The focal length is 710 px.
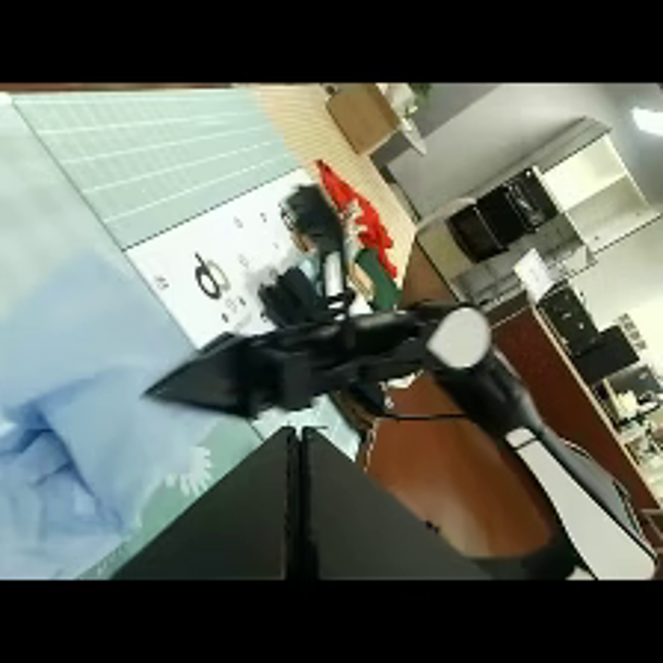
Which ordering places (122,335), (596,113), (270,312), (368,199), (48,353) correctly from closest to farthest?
(48,353) < (122,335) < (270,312) < (368,199) < (596,113)

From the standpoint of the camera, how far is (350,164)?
2553 millimetres

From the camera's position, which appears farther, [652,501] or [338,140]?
[652,501]

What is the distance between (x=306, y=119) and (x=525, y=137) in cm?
388.3

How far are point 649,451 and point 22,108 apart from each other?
4535 mm

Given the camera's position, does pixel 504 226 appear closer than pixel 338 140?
No

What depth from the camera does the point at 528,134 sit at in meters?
5.66

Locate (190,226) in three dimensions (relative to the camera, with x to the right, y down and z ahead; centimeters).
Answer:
(-19.9, -19.7, 119.9)

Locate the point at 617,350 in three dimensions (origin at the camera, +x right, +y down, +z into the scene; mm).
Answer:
(1968, 48, 4536)

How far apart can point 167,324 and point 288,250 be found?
0.61 m

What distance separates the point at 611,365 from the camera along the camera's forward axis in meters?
4.55

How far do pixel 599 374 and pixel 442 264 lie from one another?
67.11 inches

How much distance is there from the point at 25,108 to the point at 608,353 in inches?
168.56

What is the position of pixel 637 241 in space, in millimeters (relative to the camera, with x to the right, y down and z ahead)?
(2514, -781, 5429)

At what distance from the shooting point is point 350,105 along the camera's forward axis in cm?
275.1

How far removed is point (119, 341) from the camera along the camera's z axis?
0.87 metres

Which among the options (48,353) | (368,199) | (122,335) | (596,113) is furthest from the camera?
(596,113)

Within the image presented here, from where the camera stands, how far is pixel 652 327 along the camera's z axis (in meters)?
5.38

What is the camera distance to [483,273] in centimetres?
576.3

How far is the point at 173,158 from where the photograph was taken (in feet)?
4.22

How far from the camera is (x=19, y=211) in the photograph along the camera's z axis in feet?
2.73

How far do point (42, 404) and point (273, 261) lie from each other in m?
0.79

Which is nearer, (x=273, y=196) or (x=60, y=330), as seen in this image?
(x=60, y=330)
